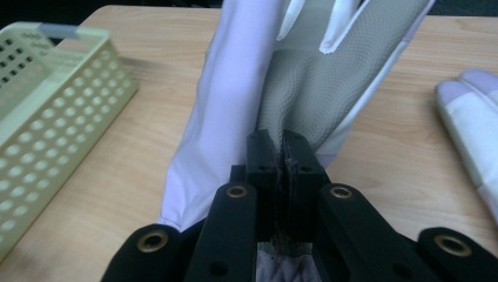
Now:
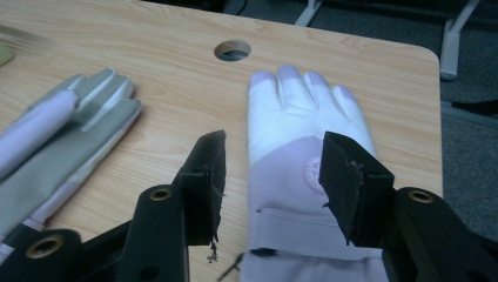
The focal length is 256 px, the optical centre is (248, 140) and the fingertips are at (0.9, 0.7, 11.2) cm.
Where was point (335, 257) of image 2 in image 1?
out of view
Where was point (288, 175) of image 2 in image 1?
out of view
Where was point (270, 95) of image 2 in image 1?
[488, 112]
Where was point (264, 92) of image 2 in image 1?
[476, 108]
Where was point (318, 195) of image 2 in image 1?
out of view
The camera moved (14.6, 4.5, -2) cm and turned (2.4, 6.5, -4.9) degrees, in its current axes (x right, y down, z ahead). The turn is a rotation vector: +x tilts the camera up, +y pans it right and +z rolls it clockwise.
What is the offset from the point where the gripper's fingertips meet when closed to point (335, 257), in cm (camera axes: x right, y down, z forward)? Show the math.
Match in image 1: out of view, so can't triangulate
Depth ≈ 15.5 cm
Right of the camera = (x - centre x) * depth / focal length = (335 - 248) * 15.5 / 256 = 5.3 cm
Down from the camera = (y - centre y) * depth / focal length = (257 - 140) * 15.5 / 256 = 7.1 cm
Offset = (right, down, depth) - fingertips = (5.3, 7.1, 15.5) - (0.9, 0.7, 11.2) = (4.4, 6.4, 4.3) cm
Between the fingers? no
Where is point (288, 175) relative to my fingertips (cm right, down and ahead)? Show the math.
Match in image 1: out of view, so can't triangulate
Depth ≈ 18.7 cm
Right of the camera = (x - centre x) * depth / focal length = (288 - 248) * 18.7 / 256 = 2.9 cm
Down from the camera = (y - centre y) * depth / focal length = (175 - 140) * 18.7 / 256 = 2.6 cm
Offset = (right, down, depth) - fingertips = (2.9, 2.6, 18.7) - (0.9, 0.7, 11.2) = (2.0, 1.9, 7.5) cm
Between the fingers? no
